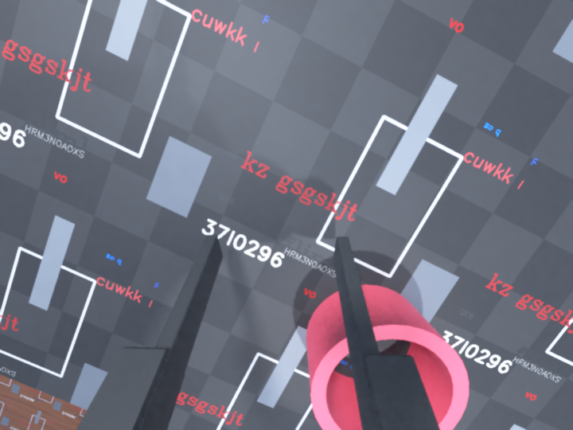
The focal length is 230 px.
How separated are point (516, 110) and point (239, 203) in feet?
0.656

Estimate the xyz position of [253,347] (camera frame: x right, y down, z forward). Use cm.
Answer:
(-2.7, 11.0, 18.8)

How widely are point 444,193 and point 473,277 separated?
0.230 feet

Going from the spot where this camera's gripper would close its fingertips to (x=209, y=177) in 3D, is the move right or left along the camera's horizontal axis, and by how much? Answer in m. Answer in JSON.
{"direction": "left", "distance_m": 0.050}

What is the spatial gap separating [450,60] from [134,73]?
0.211 m

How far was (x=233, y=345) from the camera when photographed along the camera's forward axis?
0.617 feet

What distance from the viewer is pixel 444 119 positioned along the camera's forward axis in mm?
154

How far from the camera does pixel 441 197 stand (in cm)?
16.3

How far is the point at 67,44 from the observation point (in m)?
0.152

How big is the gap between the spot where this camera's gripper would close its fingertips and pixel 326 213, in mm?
45

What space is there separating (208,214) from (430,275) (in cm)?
17.5

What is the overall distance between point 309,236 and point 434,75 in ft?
0.447

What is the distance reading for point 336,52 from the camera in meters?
0.149

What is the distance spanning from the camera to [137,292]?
0.182m

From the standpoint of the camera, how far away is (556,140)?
0.508 feet

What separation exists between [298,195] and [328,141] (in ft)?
0.142

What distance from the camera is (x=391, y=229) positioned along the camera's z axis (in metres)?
0.168

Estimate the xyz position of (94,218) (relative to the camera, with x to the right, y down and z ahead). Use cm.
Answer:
(-14.6, 0.3, 17.2)

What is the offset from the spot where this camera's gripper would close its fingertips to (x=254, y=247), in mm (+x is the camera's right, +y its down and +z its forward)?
(-18, 4, 22)

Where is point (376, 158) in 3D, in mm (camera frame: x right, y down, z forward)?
(63, -40, 160)

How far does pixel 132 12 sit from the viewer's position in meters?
0.148
